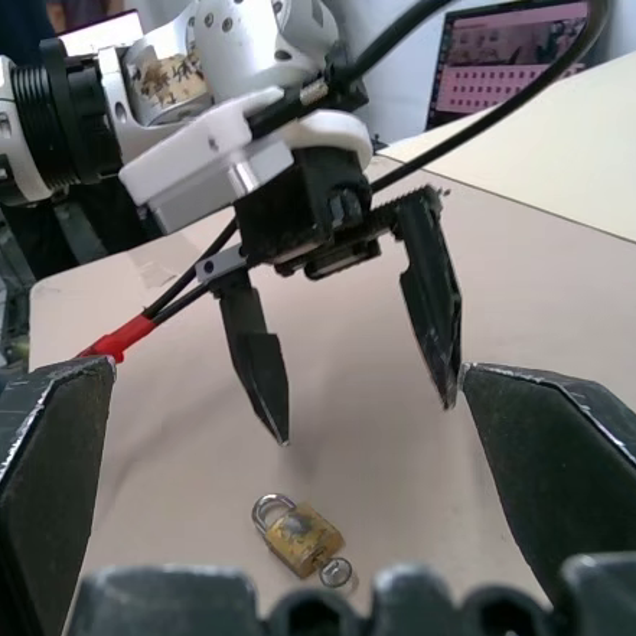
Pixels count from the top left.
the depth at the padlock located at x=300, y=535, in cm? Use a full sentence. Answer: The estimated depth of the padlock located at x=300, y=535 from the camera is 21.6 cm.
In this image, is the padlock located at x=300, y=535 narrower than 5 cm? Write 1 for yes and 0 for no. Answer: 1
